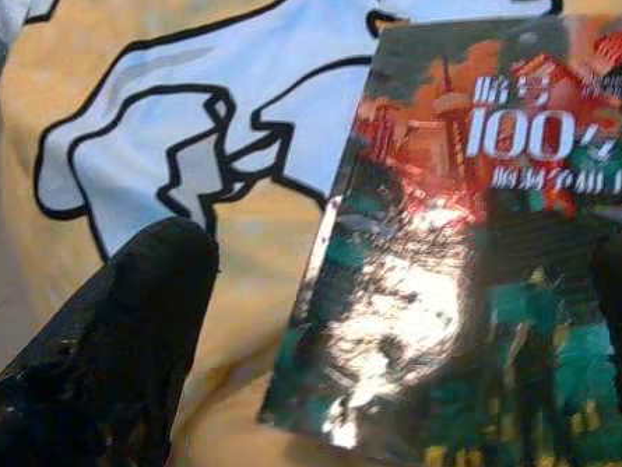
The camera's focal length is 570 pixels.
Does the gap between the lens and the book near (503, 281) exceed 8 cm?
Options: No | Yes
Yes
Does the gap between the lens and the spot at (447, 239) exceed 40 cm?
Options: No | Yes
No
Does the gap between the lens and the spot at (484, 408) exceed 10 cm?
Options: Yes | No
Yes
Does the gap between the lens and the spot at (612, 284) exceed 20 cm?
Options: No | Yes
No
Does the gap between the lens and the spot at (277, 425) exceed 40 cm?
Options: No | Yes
No
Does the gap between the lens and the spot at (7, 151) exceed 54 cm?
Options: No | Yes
No
